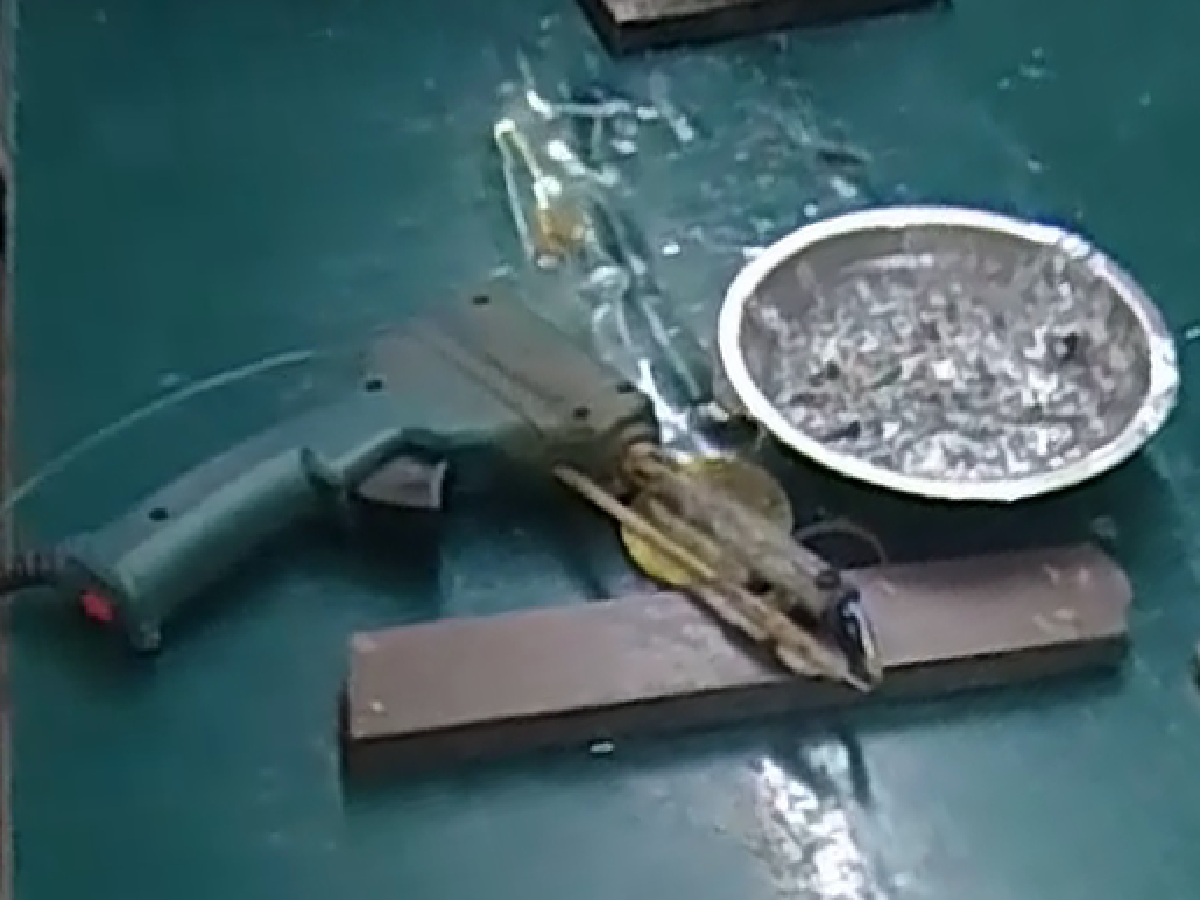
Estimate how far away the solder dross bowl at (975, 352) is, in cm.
50.1
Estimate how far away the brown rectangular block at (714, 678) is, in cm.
43.6
